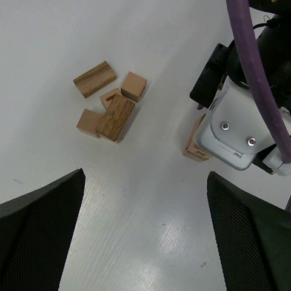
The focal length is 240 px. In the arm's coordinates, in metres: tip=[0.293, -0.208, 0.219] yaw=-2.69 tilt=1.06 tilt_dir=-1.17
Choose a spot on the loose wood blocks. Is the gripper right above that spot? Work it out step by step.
Loose wood blocks: pixel (111, 107)
Spot straight below the gripper: (137, 183)
Offset right in the picture ≈ -0.041 m
Offset up in the picture ≈ 0.100 m
Picture right, in the arm's axes = (cos(yaw), sin(yaw)) = (cos(-2.69), sin(-2.69)) = (-0.900, -0.436)
Picture up, in the arm's axes = (-sin(yaw), cos(yaw)) = (0.436, -0.900)
Move = offset right × picture right + offset up × picture up = -0.041 × (-0.900, -0.436) + 0.100 × (0.436, -0.900) = (0.081, -0.072) m
New position = tip + move = (0.293, -0.208) + (0.081, -0.072) = (0.374, -0.280) m
Distance to move = √(0.081² + (-0.072)²) = 0.108 m
Lined up (within 0.02 m)? 0.108 ≥ 0.02, so no
